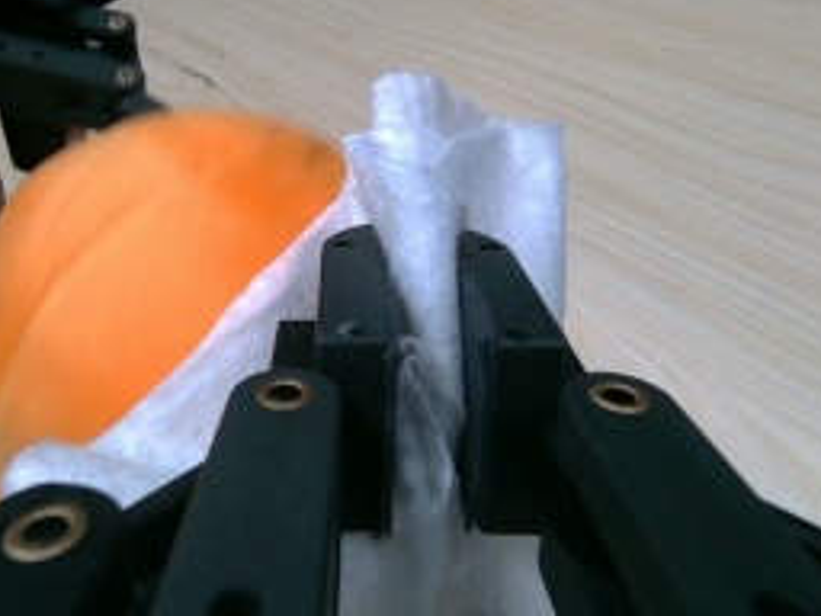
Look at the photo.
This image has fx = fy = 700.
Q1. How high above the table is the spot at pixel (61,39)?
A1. 4.8 inches

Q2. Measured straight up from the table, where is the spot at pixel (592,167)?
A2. 0.0 inches

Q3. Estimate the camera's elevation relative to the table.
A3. 7.7 inches

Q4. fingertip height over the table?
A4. 4.5 inches

